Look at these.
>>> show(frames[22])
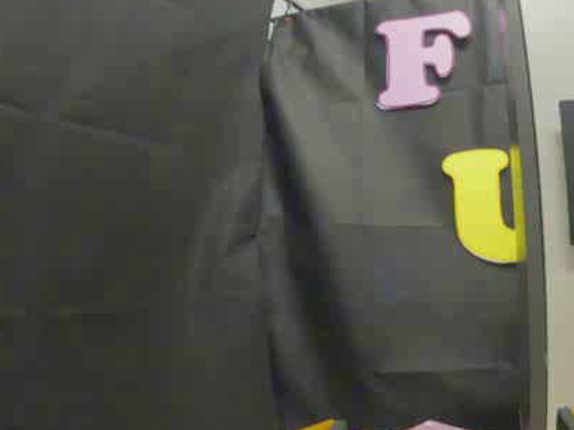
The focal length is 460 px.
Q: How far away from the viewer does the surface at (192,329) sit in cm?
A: 101.8
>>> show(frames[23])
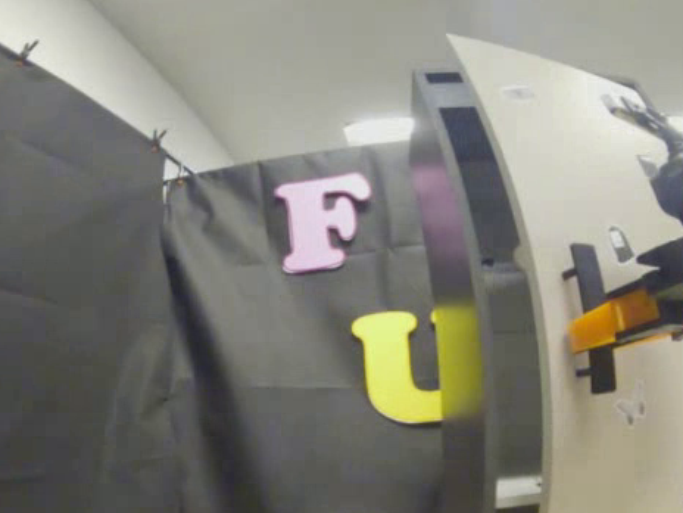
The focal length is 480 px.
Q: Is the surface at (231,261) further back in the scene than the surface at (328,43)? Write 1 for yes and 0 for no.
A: 0
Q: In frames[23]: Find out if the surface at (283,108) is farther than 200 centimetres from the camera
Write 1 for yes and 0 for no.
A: 1
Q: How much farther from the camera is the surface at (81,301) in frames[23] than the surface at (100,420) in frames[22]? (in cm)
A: 19.0
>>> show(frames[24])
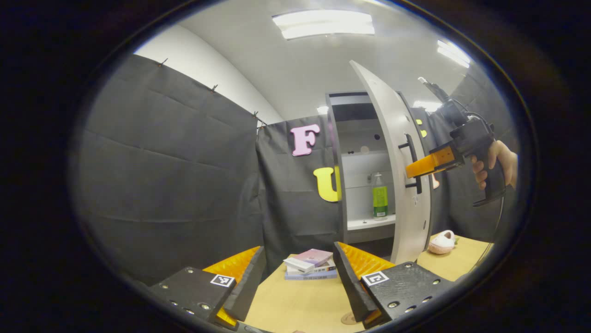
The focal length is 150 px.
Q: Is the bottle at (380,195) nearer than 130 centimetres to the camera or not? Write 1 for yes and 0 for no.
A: 1
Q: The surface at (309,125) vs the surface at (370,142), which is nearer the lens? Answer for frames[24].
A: surface at (370,142)
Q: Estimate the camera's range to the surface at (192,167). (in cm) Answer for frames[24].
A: 74.1
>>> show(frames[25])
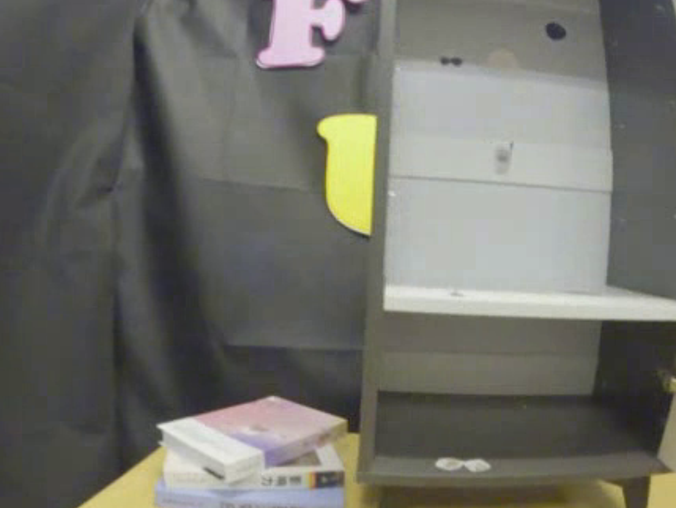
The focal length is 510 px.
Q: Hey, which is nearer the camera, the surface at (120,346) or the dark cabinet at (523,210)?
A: dark cabinet at (523,210)
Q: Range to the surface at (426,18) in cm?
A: 78.8
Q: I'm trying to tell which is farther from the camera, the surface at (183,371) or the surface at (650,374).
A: surface at (183,371)
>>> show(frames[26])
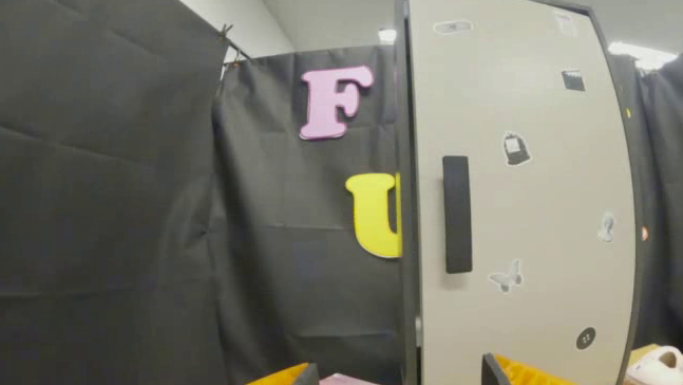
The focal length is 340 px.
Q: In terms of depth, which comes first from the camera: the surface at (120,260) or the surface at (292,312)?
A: surface at (120,260)
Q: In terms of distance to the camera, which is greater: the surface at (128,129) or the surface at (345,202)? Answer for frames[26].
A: surface at (345,202)
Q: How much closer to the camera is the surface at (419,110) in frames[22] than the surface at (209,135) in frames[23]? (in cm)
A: 195.9
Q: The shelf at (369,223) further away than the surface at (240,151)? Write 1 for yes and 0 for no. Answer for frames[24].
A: 0
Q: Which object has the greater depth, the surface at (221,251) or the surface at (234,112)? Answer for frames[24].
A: surface at (234,112)
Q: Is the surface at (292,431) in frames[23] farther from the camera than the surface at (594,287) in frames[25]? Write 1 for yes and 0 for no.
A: 1
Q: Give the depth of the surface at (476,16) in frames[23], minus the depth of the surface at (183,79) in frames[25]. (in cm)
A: 109.4
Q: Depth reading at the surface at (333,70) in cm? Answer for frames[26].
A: 133.8
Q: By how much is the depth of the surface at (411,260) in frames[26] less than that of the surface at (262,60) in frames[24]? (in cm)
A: 126.1
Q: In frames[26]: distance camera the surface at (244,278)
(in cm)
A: 111.5
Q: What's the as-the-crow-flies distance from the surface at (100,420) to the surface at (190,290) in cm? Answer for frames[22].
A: 41.7
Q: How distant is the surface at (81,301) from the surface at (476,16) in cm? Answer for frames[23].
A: 258.8
